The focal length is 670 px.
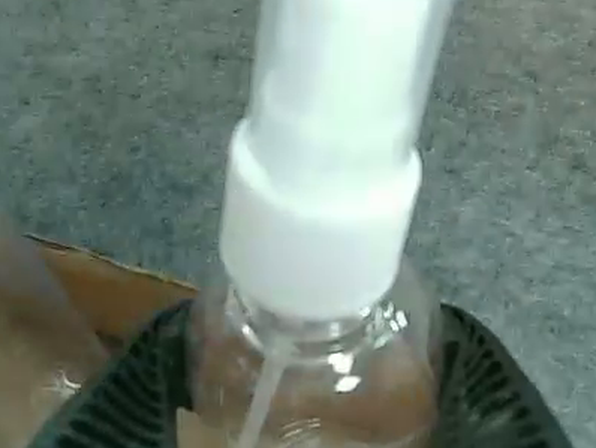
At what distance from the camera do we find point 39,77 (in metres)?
0.249

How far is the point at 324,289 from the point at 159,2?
21.3 centimetres

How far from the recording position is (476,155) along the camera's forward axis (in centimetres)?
22.7

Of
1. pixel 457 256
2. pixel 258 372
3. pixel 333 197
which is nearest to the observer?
pixel 333 197

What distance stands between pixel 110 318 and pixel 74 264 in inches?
0.77

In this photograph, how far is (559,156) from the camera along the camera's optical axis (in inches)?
8.87

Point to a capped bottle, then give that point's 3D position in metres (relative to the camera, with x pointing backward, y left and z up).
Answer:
(328, 282), at (-0.086, -0.004, -0.007)

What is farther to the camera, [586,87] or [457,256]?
[586,87]

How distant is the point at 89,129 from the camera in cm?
23.6

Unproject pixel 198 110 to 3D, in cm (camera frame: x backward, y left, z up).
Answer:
(-24.0, 3.5, 4.0)

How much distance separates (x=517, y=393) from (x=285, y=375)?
33mm

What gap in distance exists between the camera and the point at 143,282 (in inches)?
6.44

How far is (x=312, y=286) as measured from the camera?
0.285ft

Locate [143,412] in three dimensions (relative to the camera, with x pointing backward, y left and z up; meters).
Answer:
(-0.096, 0.021, -0.026)

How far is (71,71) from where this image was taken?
250mm

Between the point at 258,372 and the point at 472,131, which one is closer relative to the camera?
the point at 258,372

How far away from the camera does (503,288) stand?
202 millimetres

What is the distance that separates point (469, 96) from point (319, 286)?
6.80 inches
